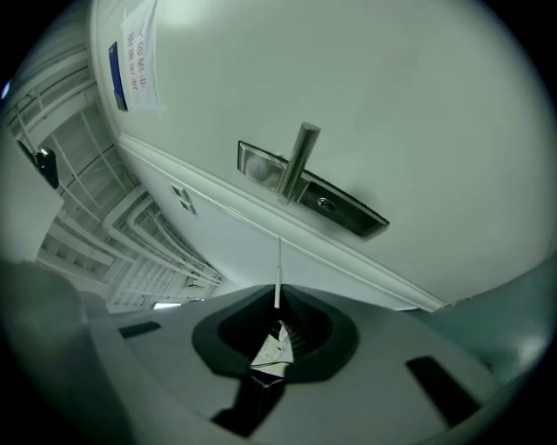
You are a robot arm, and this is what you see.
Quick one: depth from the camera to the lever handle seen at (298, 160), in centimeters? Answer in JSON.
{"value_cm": 14.3}
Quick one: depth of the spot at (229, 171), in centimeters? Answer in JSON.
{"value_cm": 29.4}
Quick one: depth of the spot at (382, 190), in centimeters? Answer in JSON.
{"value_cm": 17.8}
